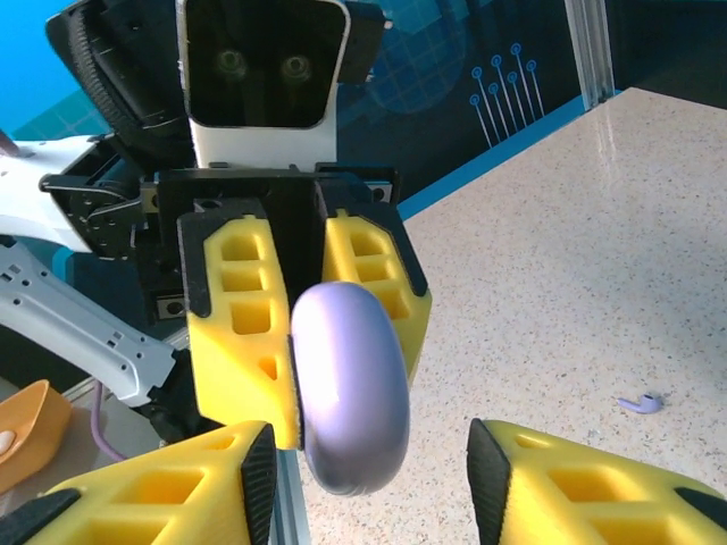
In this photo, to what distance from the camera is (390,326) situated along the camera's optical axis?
100 millimetres

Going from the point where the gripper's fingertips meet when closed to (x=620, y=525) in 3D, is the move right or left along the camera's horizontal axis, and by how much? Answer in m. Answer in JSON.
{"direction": "right", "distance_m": 0.031}

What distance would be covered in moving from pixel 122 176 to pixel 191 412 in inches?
12.72

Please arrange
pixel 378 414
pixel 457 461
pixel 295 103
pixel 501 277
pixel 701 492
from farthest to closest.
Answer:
pixel 501 277, pixel 457 461, pixel 295 103, pixel 378 414, pixel 701 492

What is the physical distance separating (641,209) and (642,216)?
13 mm

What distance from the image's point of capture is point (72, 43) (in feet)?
0.582

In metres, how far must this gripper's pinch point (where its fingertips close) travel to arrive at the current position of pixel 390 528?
0.371

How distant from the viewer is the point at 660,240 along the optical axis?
0.495m

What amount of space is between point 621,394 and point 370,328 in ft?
1.286

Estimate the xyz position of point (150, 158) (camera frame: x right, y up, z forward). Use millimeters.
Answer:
(-99, 55, 204)

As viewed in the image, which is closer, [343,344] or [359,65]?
[343,344]

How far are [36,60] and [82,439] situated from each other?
57.2 cm

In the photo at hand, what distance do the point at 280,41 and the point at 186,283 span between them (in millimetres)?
69

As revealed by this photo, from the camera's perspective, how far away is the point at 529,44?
0.732 metres

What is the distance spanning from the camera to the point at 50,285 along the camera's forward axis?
1.381ft

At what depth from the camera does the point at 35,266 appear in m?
0.417

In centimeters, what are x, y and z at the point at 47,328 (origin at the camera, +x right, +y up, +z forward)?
(-30.0, -4.9, 41.5)

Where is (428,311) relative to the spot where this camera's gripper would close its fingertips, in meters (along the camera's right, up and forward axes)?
(0.017, 0.025, 0.036)

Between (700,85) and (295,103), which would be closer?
(295,103)

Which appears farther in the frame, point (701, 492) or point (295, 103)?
point (295, 103)

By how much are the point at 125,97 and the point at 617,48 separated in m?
0.804

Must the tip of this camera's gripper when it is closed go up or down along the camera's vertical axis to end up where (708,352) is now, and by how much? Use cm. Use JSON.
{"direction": "down", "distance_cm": 3.2}

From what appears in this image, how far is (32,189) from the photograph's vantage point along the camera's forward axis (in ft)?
0.874

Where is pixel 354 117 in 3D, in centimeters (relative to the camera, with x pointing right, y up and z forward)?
(-1.6, 25.9, 72.1)

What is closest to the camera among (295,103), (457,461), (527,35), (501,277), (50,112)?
(295,103)

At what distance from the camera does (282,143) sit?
6.14 inches

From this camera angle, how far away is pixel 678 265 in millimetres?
463
